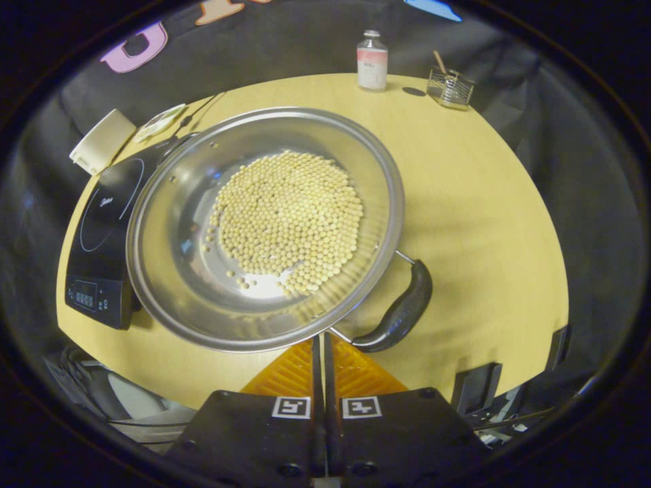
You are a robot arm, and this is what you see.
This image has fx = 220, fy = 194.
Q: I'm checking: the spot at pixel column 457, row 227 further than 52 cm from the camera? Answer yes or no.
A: no
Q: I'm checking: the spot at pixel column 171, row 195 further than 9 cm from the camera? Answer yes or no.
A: yes
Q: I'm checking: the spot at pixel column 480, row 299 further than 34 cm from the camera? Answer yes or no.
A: no
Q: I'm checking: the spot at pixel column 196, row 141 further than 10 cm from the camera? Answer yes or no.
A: yes
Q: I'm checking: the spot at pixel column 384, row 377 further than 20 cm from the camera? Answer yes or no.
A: no
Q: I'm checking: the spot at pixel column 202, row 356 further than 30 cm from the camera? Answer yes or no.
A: no
